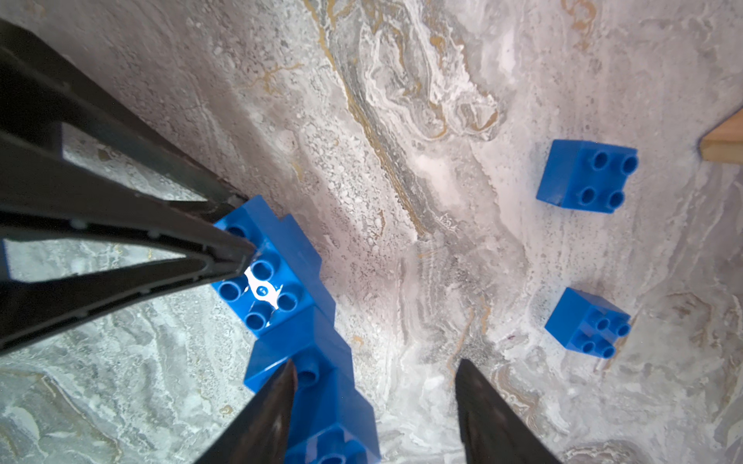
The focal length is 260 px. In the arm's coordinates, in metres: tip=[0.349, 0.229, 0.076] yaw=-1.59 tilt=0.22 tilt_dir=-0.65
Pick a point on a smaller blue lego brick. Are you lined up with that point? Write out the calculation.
Smaller blue lego brick: at (589, 169)
Where the gripper would land: (359, 284)
Gap right in the image ~ 0.112 m
Gap up in the image ~ 0.065 m
Image right, in the arm's axes = (cos(yaw), sin(yaw)) = (cos(-1.59), sin(-1.59)) = (-0.019, -1.000)
Image up, in the arm's axes = (-sin(yaw), cos(yaw)) = (1.000, -0.019)
Move = gap right * image right + gap up * image up = 0.112 * (-0.019, -1.000) + 0.065 * (1.000, -0.019) = (0.063, -0.113) m
New position = tip + move = (0.349, 0.229) + (0.063, -0.113) = (0.412, 0.116) m
Length of the move = sqrt(0.063**2 + (-0.113)**2) = 0.129 m
Lined up (within 0.02 m)? 0.129 >= 0.02, so no
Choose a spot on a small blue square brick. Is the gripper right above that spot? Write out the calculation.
Small blue square brick: at (305, 339)
Where the gripper would land: (359, 284)
Gap right in the image ~ -0.024 m
Gap up in the image ~ 0.011 m, after correcting for the viewing angle (in raw pixels, the point is below the landing spot)
Image right, in the arm's axes = (cos(yaw), sin(yaw)) = (cos(-1.59), sin(-1.59)) = (-0.019, -1.000)
Image up, in the arm's axes = (-sin(yaw), cos(yaw)) = (1.000, -0.019)
Move = gap right * image right + gap up * image up = -0.024 * (-0.019, -1.000) + 0.011 * (1.000, -0.019) = (0.011, 0.024) m
New position = tip + move = (0.349, 0.229) + (0.011, 0.024) = (0.360, 0.253) m
Length of the move = sqrt(0.011**2 + 0.024**2) = 0.026 m
Lined up (within 0.02 m)? 0.026 >= 0.02, so no
